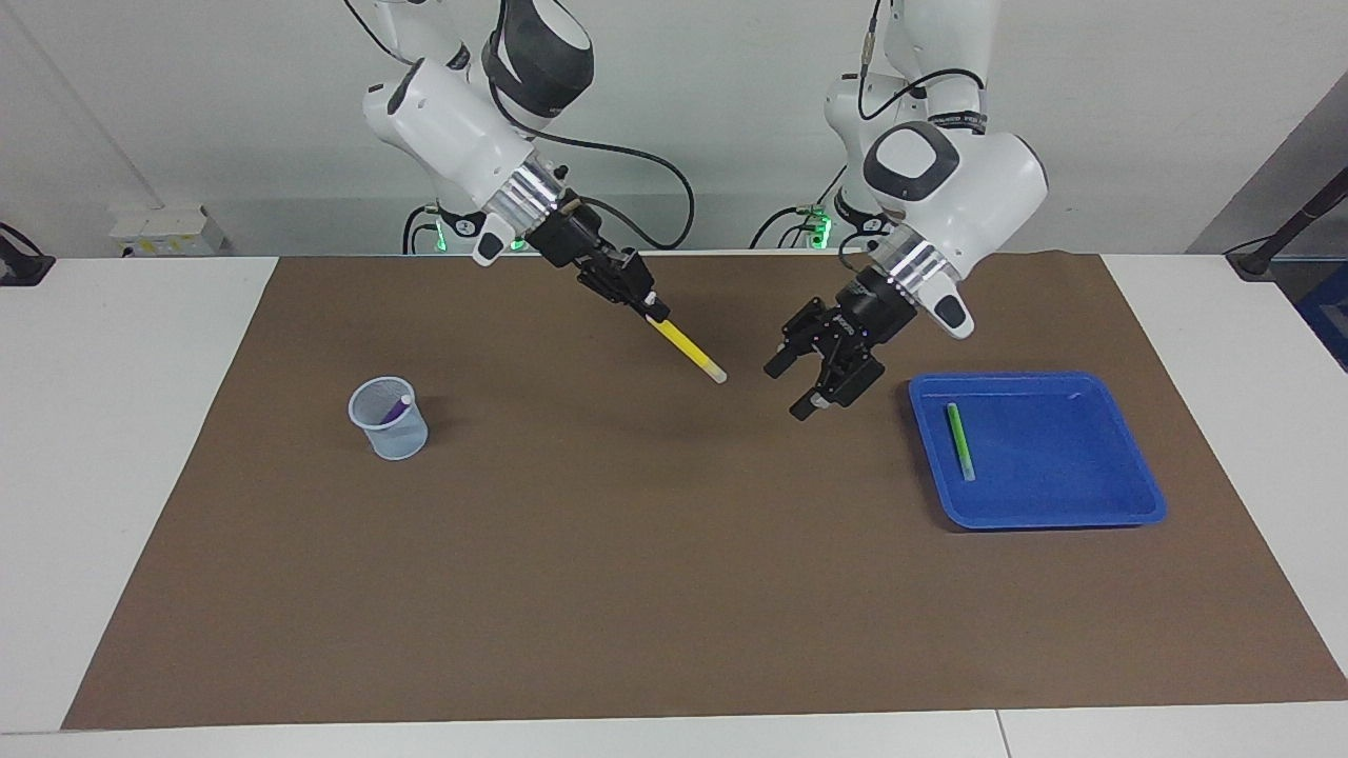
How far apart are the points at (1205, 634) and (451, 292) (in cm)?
125.9
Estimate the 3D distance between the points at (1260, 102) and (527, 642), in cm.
227.0
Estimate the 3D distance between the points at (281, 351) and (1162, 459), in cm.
143.4
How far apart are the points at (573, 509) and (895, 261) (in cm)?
56.1
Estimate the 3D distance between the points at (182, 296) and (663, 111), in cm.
114.8
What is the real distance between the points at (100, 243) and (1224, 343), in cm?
281.7
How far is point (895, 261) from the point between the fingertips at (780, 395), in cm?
19.0
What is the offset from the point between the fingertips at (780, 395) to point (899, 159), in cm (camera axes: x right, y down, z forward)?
11.2, -24.5, -6.6
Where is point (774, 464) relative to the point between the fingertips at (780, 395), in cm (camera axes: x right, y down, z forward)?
3.2, 11.3, 25.4
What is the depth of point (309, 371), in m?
1.069
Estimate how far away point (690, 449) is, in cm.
99.5
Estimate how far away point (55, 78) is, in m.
1.532
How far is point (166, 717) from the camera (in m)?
0.774
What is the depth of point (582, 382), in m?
1.070
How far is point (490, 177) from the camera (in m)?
0.637
